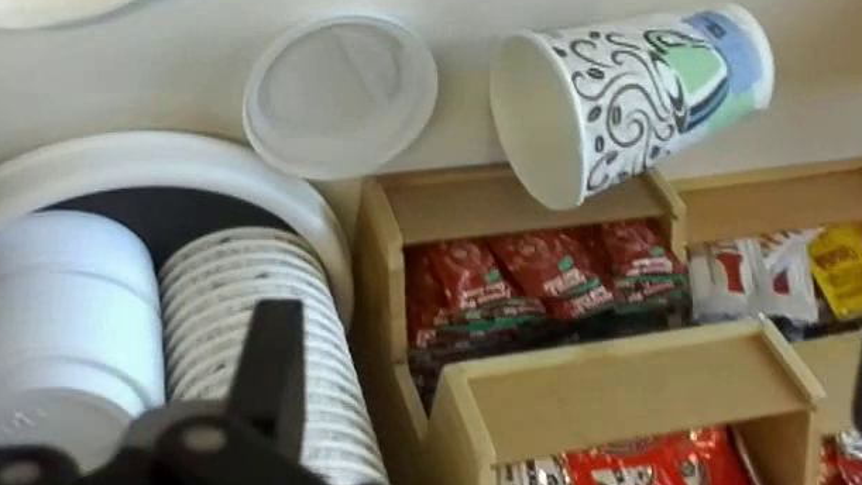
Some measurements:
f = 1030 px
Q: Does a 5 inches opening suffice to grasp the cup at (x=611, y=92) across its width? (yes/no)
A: yes
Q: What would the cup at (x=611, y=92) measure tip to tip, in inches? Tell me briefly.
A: Maybe 5.4 inches.
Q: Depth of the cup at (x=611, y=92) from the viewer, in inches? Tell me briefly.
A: Estimated at 18.2 inches.
